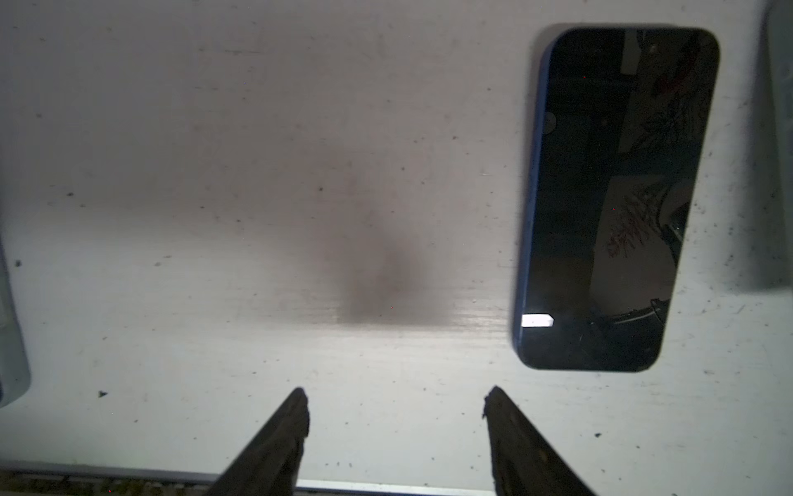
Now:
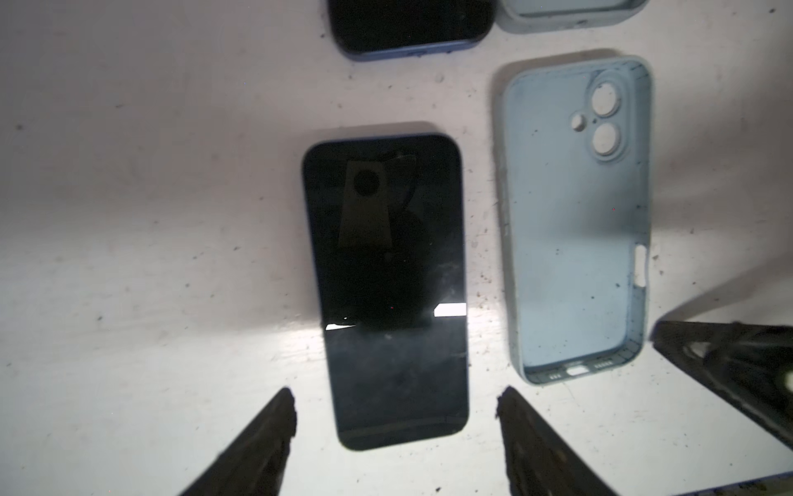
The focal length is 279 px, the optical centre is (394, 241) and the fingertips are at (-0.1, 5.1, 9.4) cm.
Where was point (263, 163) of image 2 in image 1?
[499, 52]
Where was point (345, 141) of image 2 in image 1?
[599, 28]
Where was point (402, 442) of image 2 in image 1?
[577, 369]
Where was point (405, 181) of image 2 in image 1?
[651, 81]
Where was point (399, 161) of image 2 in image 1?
[651, 56]
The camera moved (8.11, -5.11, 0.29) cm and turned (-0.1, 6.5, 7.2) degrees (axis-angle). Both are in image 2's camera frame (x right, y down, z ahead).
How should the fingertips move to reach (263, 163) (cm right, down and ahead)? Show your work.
Match in image 1: (499, 52)
Lens distortion: small
With the camera's turn undone = (499, 52) rotated by (0.1, -6.5, -7.2) degrees = (441, 48)
Parallax in x = 441 - 263 = 178 px
Pixels from centre = 441 - 394 = 47 px
Depth = (focal length * move right - pixels from centre * move ahead) / parallax = (279 * 8.11 - 47 * 0.29) / 178 = (2262.69 - 13.63) / 178 = 2249.06 / 178 = 12.6 cm
Right of the camera ~ -5.9 cm
Down from the camera ~ -3.3 cm
From the fingertips = (right, down, depth) - fingertips = (-5.9, -3.3, 12.6) - (-0.1, 5.1, 9.4) = (-5.8, -8.4, 3.2) cm
Between the fingers? no
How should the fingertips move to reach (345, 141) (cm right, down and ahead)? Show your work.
Match in image 1: (599, 28)
Lens distortion: small
With the camera's turn undone = (599, 28) rotated by (0.1, -6.5, -7.2) degrees = (529, 21)
Parallax in x = 529 - 345 = 184 px
Pixels from centre = 529 - 394 = 135 px
Depth = (focal length * move right - pixels from centre * move ahead) / parallax = (279 * 8.11 - 135 * 0.29) / 184 = (2262.69 - 39.15) / 184 = 2223.54 / 184 = 12.1 cm
Right of the camera ~ -2.1 cm
Down from the camera ~ -4.1 cm
From the fingertips = (right, down, depth) - fingertips = (-2.1, -4.1, 12.1) - (-0.1, 5.1, 9.4) = (-2.0, -9.2, 2.7) cm
Between the fingers? no
